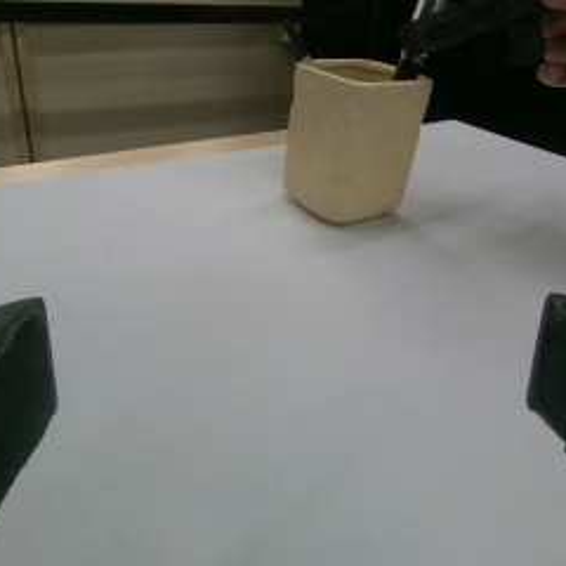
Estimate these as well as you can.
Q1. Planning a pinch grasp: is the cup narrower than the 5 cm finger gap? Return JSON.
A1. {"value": false}

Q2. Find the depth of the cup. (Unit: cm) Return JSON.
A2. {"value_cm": 34.9}

